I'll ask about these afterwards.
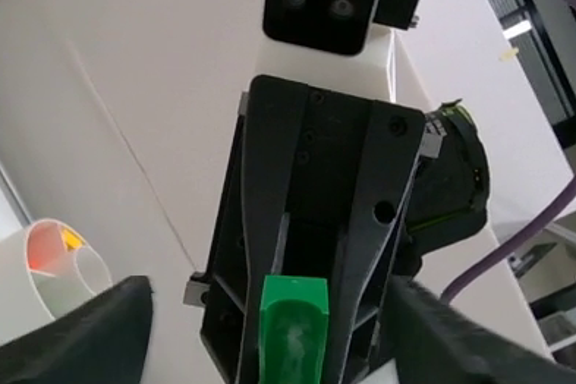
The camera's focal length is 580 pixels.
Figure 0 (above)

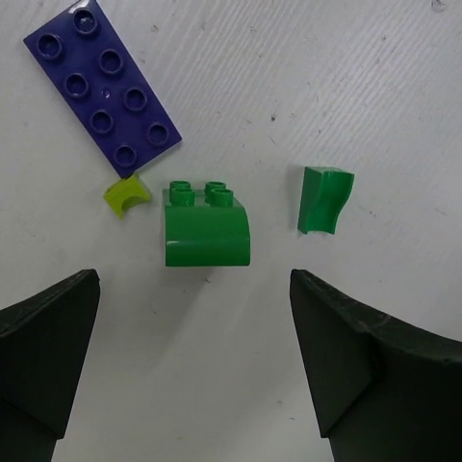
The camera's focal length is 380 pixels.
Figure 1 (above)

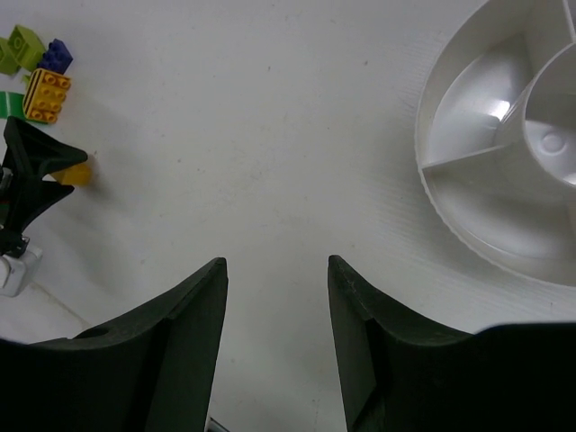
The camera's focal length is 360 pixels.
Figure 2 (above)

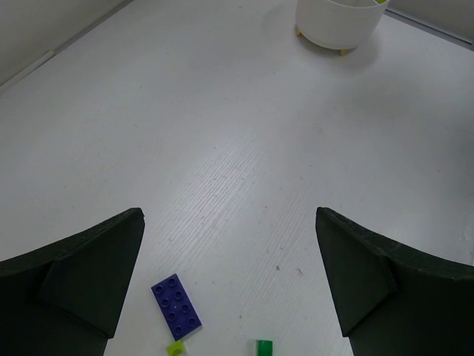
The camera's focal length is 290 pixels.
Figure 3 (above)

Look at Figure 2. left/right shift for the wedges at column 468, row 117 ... right: 127 millimeters
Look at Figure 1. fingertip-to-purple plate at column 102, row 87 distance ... 83 millimeters
